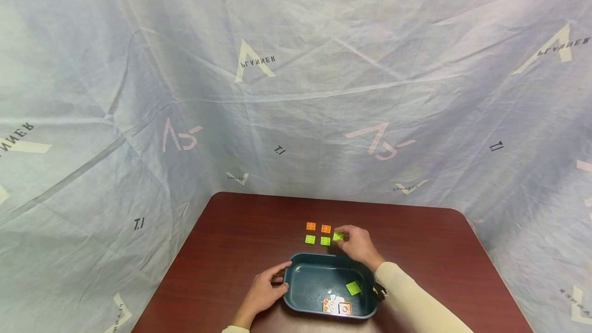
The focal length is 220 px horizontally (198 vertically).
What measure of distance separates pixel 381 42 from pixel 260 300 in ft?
2.212

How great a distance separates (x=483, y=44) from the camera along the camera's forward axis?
0.427 m

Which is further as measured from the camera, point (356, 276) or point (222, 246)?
point (222, 246)

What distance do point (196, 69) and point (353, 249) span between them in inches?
24.67

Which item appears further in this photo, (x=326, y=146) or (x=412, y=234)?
(x=412, y=234)

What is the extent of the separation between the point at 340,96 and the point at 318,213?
0.536 metres

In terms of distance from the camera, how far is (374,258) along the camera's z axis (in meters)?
0.525

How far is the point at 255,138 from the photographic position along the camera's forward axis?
64.8 centimetres

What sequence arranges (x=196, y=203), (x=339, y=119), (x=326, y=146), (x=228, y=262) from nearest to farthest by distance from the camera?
(x=339, y=119) → (x=326, y=146) → (x=228, y=262) → (x=196, y=203)

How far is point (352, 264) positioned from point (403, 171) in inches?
14.41

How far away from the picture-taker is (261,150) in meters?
0.683

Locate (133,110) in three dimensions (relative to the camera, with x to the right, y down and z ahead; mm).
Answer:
(-348, -134, 472)

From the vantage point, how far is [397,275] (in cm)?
46.5

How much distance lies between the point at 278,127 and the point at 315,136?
4.06 inches

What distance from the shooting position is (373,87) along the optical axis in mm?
499

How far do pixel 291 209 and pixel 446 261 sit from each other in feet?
1.798

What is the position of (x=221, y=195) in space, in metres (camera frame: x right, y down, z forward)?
(-0.320, 0.140, 0.958)

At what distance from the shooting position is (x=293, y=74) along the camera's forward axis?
0.483m

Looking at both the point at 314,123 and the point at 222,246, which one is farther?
the point at 222,246

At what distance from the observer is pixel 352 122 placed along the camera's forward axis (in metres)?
0.573

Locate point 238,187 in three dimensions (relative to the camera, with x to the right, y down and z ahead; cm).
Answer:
(-23.4, 9.7, 90.6)

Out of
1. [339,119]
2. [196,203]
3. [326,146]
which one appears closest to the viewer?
[339,119]

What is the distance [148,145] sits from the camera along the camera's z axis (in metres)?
0.518
